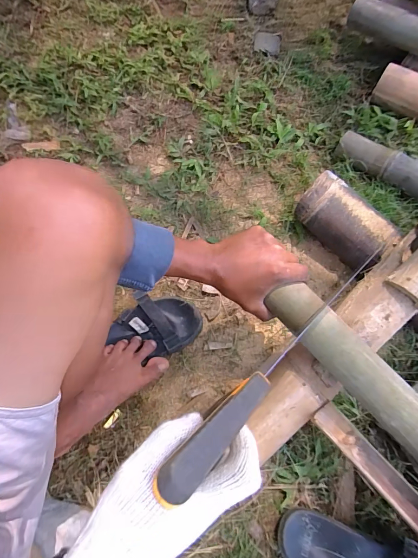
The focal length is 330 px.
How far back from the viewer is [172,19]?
0.845 m

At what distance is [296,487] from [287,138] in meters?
0.693

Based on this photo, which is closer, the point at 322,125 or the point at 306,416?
the point at 306,416

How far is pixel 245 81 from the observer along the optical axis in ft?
2.604

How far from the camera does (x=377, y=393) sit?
400 millimetres

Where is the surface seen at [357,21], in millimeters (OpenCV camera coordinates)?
(324, -564, 733)

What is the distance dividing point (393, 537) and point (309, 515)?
12.4 cm

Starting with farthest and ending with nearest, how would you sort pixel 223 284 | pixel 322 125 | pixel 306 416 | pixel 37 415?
pixel 322 125 > pixel 306 416 > pixel 223 284 > pixel 37 415

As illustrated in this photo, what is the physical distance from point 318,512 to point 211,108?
83.2 cm

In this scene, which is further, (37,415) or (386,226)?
(386,226)

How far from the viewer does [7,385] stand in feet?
0.878

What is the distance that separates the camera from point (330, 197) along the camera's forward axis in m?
0.591

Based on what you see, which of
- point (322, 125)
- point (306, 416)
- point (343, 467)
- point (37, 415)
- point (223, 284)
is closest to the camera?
point (37, 415)

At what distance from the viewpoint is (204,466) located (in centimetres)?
23.3

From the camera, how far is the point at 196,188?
0.733 meters

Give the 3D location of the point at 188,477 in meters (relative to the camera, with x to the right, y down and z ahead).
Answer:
(-0.014, 0.135, 0.229)

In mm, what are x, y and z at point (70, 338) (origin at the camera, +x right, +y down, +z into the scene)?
(-108, 46, 261)

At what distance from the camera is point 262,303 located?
45.1 centimetres

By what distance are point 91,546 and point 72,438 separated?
10.94 inches

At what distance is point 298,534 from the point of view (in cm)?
52.7

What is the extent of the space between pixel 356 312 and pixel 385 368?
10.6 centimetres

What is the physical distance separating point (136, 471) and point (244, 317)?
16.71 inches
